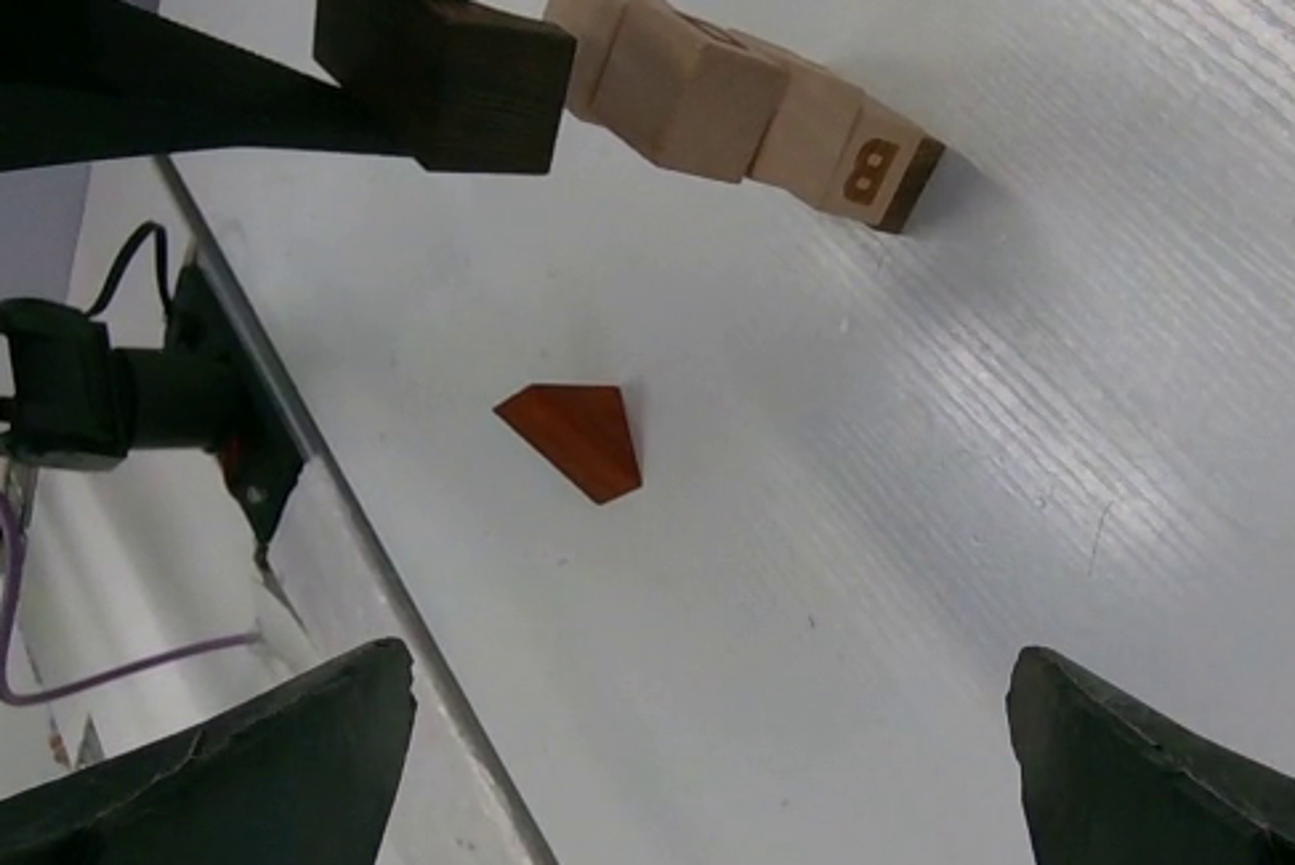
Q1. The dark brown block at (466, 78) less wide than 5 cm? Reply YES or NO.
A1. YES

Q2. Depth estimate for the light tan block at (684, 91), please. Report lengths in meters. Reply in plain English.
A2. From the lens, the light tan block at (684, 91) is about 0.24 m away.

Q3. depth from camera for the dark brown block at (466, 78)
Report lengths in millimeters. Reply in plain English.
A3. The dark brown block at (466, 78) has a depth from the camera of 202 mm.

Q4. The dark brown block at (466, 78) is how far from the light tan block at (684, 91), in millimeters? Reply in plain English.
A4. Measured point to point, the light tan block at (684, 91) and the dark brown block at (466, 78) are 54 mm apart.

